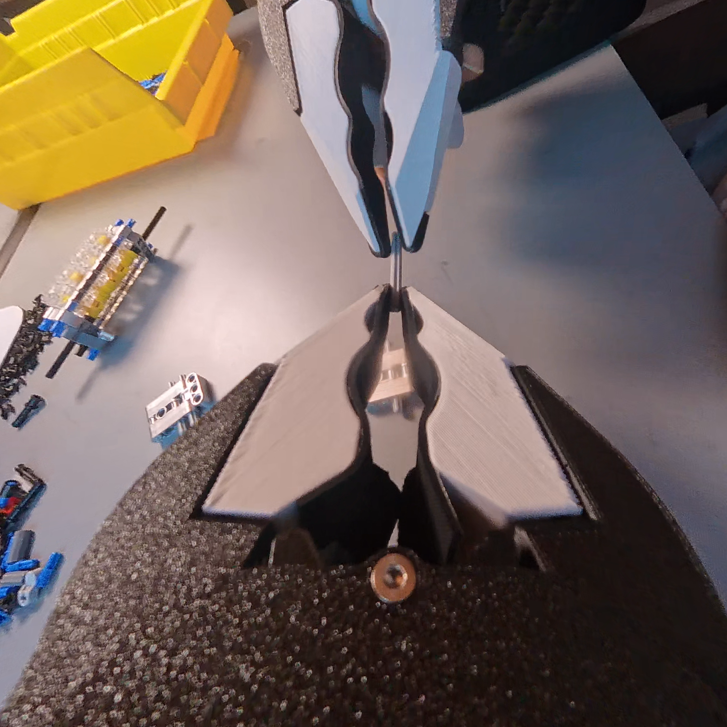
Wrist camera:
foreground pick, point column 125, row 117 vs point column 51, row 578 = Point column 51, row 578
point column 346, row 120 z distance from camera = 13.9 cm
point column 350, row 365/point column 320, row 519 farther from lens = Point column 350, row 365
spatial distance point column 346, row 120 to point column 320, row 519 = 13.7 cm
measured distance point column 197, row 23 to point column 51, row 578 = 47.5 cm
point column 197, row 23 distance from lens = 37.8 cm
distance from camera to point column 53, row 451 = 28.2 cm
